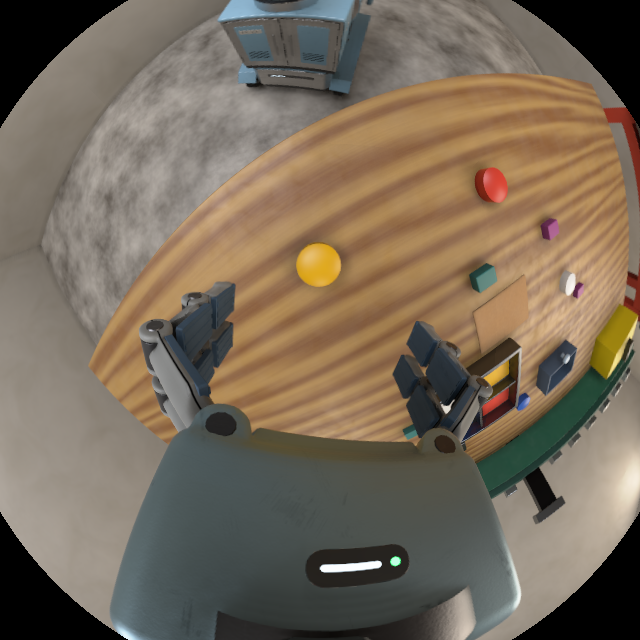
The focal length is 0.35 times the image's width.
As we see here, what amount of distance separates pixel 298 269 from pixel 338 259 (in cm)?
5.2

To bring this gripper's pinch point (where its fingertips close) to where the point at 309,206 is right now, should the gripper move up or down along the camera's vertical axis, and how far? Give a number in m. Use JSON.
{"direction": "up", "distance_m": 0.155}

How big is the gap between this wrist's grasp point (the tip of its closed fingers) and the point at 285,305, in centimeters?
18.4

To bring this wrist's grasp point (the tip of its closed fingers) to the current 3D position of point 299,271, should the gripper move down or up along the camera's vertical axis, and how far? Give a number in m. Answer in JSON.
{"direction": "up", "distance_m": 0.070}

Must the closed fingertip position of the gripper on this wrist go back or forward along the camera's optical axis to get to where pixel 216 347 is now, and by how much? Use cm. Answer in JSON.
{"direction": "back", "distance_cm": 2.8}

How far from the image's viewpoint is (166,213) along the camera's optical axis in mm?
967

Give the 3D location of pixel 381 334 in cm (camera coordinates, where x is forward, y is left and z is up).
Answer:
(34.7, -9.7, -2.3)

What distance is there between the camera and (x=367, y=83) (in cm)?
68.7

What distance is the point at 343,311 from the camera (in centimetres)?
32.8

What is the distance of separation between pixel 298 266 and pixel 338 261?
50mm

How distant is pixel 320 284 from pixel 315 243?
0.053m

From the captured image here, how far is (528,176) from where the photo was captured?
21.8 centimetres

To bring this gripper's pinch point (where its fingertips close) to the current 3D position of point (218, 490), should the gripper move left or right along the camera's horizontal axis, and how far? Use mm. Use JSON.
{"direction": "left", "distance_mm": 20}

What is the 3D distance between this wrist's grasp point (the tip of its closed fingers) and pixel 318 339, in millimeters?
201

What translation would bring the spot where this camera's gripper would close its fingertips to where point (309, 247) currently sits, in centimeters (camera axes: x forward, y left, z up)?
(11.6, 1.4, 9.8)

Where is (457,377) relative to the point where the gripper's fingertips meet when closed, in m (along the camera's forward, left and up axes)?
(-0.056, -0.065, -0.019)

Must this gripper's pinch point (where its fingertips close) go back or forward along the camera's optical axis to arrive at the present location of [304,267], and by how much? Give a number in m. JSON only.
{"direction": "forward", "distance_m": 0.122}

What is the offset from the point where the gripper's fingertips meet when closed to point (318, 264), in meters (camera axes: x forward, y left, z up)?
(0.121, 0.003, 0.077)

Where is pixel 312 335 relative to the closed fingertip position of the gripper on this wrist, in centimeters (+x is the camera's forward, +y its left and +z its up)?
(19.6, 1.3, -1.5)

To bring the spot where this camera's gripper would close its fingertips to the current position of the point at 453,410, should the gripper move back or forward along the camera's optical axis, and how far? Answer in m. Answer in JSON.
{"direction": "back", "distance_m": 0.081}
